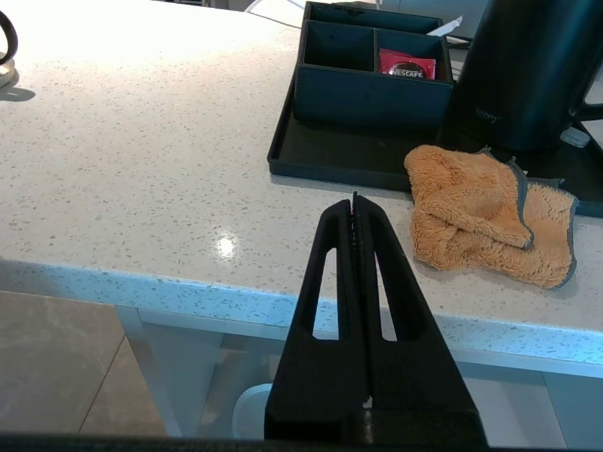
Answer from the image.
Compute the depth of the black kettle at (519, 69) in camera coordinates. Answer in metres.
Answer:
0.372
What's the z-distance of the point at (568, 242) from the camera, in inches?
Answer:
10.8
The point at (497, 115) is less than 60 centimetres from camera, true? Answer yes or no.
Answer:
Yes
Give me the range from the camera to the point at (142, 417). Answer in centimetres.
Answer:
101.8
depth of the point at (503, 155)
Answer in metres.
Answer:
0.405
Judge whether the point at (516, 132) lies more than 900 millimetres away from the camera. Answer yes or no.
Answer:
No
